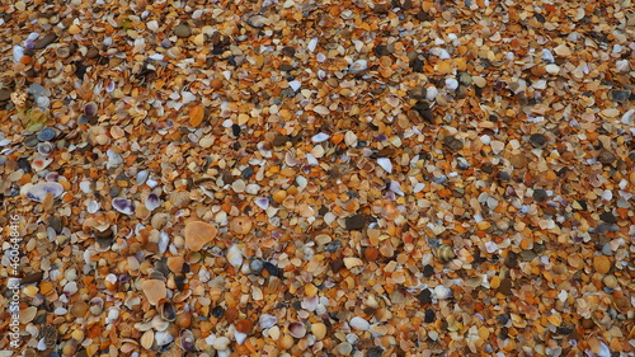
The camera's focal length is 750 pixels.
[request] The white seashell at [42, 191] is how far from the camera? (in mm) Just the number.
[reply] 764
